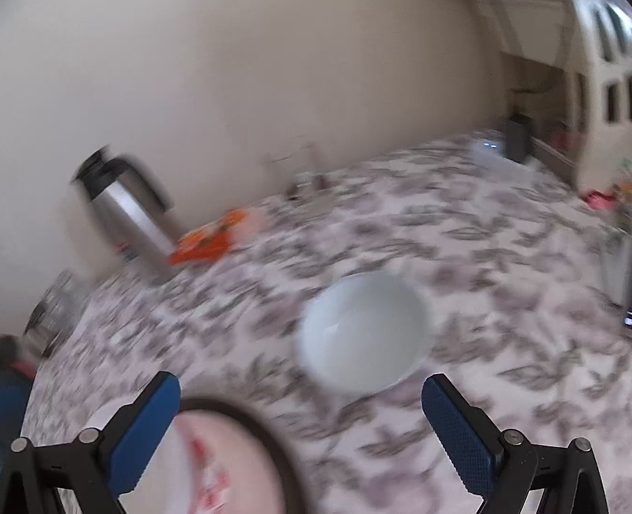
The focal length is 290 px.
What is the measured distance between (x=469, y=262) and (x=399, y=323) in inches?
4.75

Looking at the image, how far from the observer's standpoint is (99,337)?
46.3 cm

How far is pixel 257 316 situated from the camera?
13.88 inches

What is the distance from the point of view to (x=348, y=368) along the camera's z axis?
24.4 centimetres

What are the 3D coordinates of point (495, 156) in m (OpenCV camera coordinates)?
(0.275, -0.160, 0.366)

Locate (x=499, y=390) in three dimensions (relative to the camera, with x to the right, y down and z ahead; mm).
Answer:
(160, 108, 193)

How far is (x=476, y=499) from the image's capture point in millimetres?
137

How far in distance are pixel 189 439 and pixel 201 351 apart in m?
0.197

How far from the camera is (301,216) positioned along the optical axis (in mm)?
463

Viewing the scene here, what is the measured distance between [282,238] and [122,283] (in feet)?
1.423

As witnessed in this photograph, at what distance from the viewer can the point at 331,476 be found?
0.193 metres

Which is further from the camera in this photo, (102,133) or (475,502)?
(102,133)

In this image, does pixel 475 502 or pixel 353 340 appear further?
pixel 353 340

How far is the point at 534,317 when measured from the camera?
8.68 inches

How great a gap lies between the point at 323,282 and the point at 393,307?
0.114 meters

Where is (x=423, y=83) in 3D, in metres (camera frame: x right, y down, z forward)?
(0.207, -0.336, 0.458)

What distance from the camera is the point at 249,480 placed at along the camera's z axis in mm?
165

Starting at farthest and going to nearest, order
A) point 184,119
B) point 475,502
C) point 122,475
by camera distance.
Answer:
point 184,119 → point 475,502 → point 122,475

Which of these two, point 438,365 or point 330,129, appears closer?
point 438,365

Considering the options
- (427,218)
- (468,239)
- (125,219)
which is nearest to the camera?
(468,239)

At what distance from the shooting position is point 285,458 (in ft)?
0.555

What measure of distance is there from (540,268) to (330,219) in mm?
295

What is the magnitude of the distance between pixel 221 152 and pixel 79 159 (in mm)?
340
